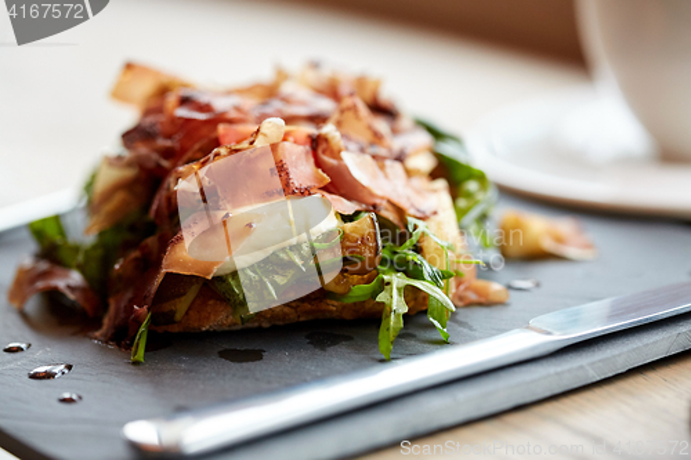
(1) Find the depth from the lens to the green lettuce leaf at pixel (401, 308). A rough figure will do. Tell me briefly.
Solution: Approximately 10in.
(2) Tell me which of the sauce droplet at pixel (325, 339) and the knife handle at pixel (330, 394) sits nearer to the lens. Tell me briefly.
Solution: The knife handle is closer to the camera.
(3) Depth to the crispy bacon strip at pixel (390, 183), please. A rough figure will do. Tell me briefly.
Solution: Roughly 11in.
